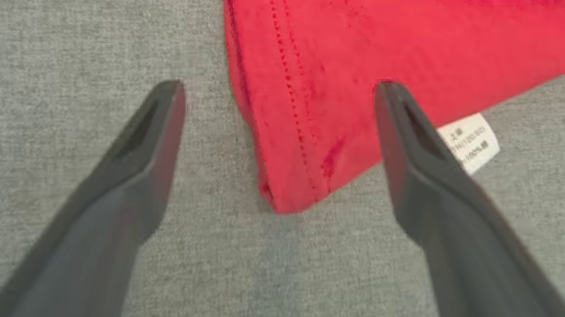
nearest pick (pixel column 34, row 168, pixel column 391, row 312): Pixel column 34, row 168
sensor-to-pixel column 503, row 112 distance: 18.0 centimetres
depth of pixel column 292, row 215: 15.7 centimetres
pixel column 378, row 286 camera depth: 16.6 centimetres
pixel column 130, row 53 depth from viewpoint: 14.1 centimetres
